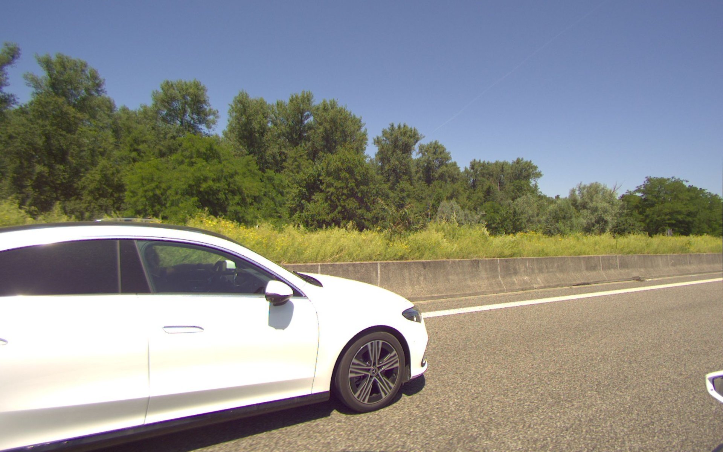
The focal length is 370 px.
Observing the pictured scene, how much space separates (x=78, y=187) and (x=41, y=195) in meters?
5.16

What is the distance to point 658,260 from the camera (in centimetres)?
1450

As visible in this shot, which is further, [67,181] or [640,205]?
[640,205]

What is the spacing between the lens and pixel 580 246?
12248mm

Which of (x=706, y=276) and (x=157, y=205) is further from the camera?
(x=157, y=205)

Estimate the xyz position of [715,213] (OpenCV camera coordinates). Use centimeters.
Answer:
(7541, -312, 7965)

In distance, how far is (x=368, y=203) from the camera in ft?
124

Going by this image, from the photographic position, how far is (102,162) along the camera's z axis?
46800mm

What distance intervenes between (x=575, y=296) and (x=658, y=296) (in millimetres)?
2296

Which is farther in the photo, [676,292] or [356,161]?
[356,161]

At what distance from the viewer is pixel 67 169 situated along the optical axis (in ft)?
156

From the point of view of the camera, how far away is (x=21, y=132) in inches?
1795

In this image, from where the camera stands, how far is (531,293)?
8.61 m

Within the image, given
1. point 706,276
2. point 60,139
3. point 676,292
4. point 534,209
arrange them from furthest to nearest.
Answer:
point 534,209, point 60,139, point 706,276, point 676,292

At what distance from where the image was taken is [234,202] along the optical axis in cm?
3450

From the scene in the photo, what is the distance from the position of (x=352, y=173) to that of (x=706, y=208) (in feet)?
282

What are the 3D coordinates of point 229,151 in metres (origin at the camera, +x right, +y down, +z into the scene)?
(-13.54, -7.48, 37.39)

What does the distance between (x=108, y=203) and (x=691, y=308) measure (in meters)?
55.4

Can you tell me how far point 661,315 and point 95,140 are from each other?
62432mm

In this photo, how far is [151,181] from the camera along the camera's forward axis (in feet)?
101

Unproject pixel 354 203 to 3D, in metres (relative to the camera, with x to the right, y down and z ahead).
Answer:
(-0.90, -2.19, 34.08)

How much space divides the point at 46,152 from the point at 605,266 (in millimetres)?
61540

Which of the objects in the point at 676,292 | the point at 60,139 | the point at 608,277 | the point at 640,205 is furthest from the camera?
the point at 640,205
